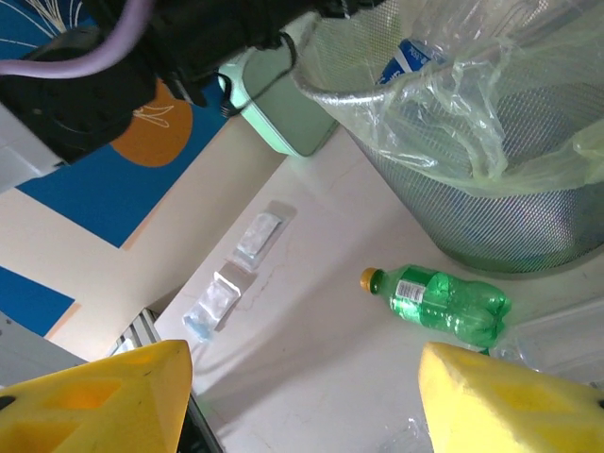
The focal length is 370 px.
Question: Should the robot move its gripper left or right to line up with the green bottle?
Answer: right

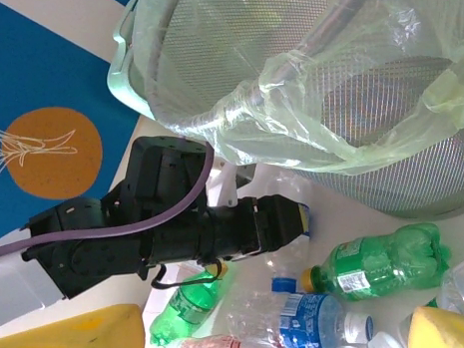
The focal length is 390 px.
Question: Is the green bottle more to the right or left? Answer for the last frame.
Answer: right

